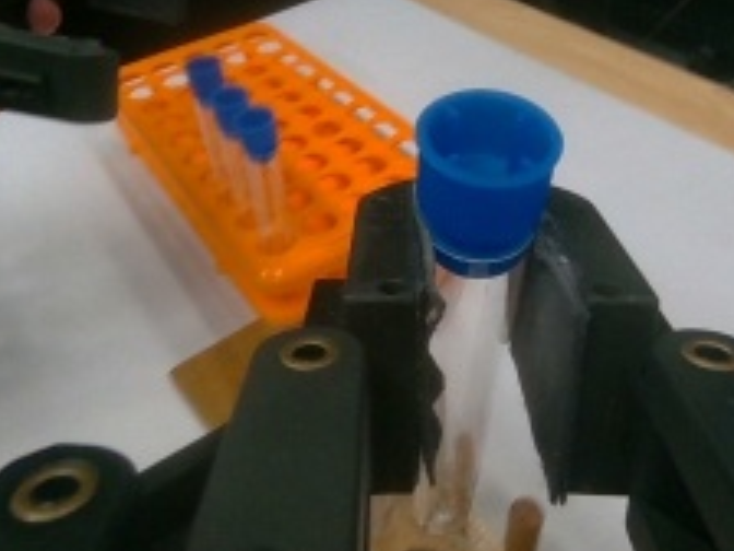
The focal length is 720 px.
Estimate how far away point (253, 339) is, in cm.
23.6
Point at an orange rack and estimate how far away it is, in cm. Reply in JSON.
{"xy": [348, 149], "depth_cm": 39.5}
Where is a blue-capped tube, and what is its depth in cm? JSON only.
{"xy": [257, 126], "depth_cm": 28.0}
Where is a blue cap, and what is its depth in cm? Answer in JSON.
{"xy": [489, 132], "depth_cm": 7.6}
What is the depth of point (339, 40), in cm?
58.9
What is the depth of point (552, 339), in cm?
8.0
